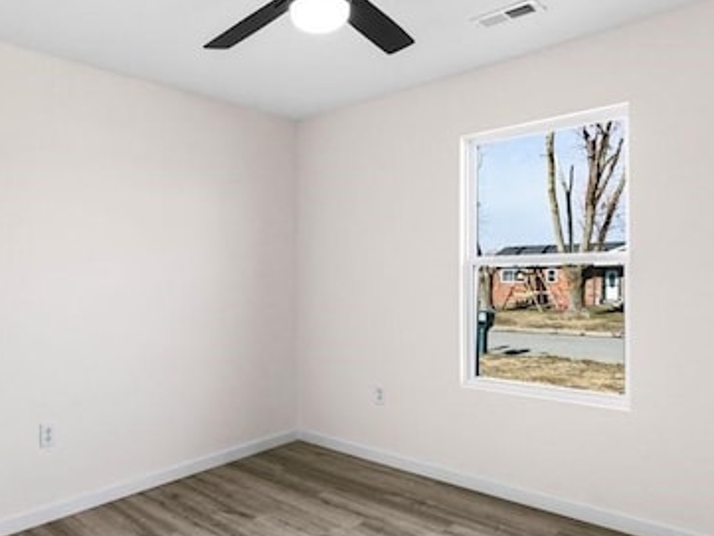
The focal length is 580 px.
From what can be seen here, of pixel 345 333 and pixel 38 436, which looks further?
pixel 345 333

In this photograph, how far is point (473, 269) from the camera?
387 cm

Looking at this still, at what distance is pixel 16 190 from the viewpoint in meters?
3.06

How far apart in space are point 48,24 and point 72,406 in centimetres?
206

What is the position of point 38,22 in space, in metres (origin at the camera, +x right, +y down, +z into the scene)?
(-1.58, -1.21, 2.84)

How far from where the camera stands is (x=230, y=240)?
424 centimetres

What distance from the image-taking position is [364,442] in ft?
13.9

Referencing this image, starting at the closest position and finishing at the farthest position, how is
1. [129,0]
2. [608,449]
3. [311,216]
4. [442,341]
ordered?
1. [129,0]
2. [608,449]
3. [442,341]
4. [311,216]

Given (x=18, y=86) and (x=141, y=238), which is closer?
(x=18, y=86)

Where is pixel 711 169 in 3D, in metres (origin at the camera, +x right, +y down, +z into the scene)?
(1.65, -0.46, 2.96)

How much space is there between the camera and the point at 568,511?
329 cm

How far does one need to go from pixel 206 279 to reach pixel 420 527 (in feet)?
7.03

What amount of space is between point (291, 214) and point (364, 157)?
811 mm

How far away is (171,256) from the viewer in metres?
3.82

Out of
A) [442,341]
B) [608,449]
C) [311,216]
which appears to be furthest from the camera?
[311,216]

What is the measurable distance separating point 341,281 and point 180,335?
4.16ft

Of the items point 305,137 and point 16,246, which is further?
point 305,137

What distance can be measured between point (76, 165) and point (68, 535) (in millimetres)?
2072

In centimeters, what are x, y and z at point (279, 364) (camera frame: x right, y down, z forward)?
(-63, 78, 459)

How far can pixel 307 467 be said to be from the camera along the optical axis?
403cm

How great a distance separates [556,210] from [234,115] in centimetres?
232

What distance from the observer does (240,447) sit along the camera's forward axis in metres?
4.19

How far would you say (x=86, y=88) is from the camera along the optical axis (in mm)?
3391
